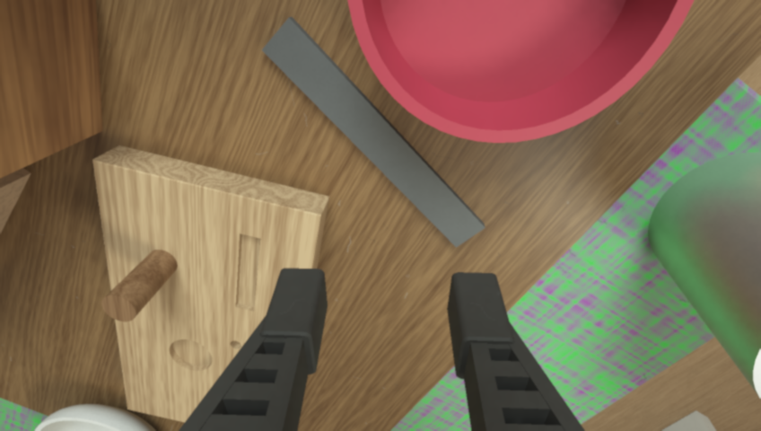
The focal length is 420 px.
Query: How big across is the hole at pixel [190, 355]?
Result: 2 centimeters
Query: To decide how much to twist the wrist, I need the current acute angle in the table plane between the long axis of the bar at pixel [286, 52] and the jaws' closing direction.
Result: 46°
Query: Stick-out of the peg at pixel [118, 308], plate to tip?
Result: 3 centimeters
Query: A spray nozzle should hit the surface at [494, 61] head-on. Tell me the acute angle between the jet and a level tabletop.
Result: 90°
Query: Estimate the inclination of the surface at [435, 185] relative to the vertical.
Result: 90°
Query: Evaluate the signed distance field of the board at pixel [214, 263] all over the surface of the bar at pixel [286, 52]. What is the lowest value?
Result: 3 centimeters
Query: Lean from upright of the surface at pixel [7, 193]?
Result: 0°
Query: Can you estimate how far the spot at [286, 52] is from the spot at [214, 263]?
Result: 10 centimeters
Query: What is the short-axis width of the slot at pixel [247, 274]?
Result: 1 centimeter
